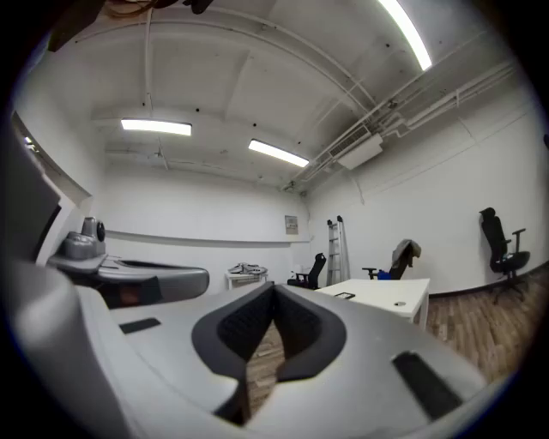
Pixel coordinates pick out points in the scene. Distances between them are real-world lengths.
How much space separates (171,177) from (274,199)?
105.76 inches

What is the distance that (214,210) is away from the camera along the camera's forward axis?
279.9 centimetres

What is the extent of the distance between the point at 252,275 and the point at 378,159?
3585mm

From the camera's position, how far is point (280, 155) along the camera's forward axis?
220.9 cm

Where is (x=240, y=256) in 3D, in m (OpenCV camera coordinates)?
(-0.767, 0.904, 2.864)

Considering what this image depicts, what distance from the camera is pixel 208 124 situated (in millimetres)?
1932

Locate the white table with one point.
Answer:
[387,291]

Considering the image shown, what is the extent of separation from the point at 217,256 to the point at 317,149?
11.036 ft

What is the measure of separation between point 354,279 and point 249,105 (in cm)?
291.6

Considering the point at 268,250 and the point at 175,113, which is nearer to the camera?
the point at 175,113

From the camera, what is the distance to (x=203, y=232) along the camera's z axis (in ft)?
8.474

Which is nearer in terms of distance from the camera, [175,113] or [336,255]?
[175,113]

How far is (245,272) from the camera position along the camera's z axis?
239.7cm

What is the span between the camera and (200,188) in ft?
9.060

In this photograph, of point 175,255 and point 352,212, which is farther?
point 352,212

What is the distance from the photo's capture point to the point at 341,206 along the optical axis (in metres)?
3.032

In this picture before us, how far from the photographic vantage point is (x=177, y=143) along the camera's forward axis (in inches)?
82.78

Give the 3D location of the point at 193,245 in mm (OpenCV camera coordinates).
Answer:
(-1698, 594, 2452)
